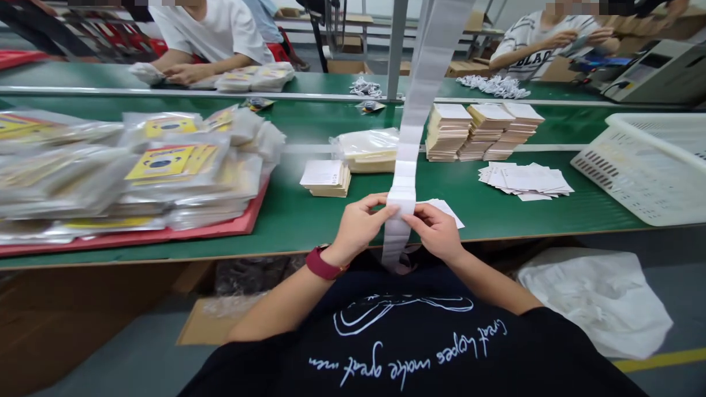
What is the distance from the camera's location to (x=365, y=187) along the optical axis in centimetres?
43.4

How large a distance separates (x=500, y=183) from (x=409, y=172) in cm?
25.4

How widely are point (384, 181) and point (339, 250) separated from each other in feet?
0.867

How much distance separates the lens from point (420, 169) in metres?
0.486

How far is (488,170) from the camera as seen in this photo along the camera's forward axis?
43.1 centimetres

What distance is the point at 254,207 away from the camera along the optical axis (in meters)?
0.380

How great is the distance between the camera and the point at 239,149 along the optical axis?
1.340ft

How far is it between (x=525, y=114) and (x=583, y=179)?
0.307 m

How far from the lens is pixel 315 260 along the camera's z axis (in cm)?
25.7

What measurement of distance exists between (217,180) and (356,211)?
0.808 ft

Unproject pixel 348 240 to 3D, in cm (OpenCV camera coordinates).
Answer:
(-0.4, 7.2, 24.2)

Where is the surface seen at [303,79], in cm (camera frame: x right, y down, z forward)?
(-25.4, -84.2, 103.7)

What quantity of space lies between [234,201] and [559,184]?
2.318 ft

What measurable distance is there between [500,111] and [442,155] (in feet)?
0.570

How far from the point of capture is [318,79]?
1171mm

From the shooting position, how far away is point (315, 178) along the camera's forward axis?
15.04 inches

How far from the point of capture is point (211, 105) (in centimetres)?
90.8

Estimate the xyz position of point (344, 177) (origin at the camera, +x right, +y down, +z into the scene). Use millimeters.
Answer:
(-16, -59, 399)
